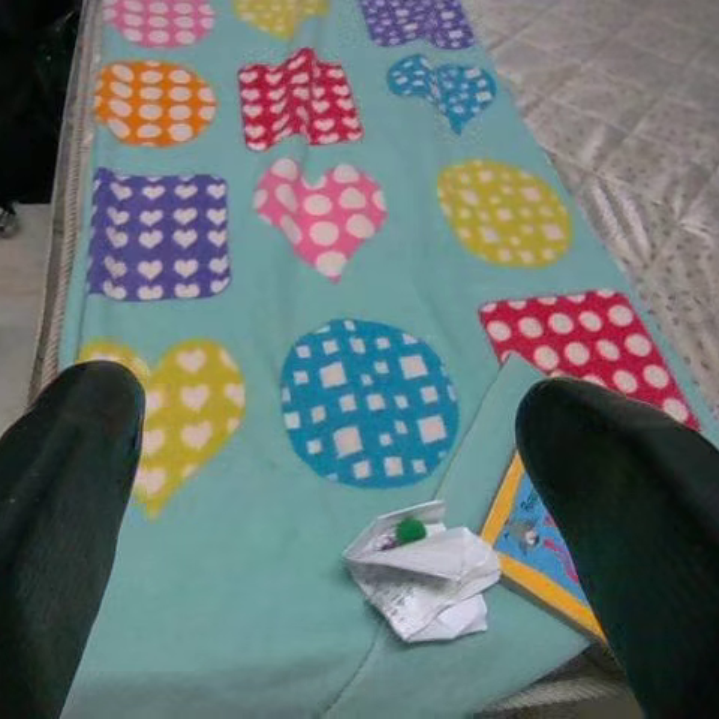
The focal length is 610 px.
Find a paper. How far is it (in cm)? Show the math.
Pixel: (426, 584)
Edges: (382, 516), (478, 631)
Size in the image = sqrt((478 - 382)**2 + (631 - 516)**2) = 150 px
Physical size ~ 8.1 cm
Distance = focal length * physical size / size in the image = 610 * 8.1 / 150 = 32.9 cm
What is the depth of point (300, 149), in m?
0.568
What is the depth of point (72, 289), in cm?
44.9
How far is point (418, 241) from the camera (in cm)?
51.8
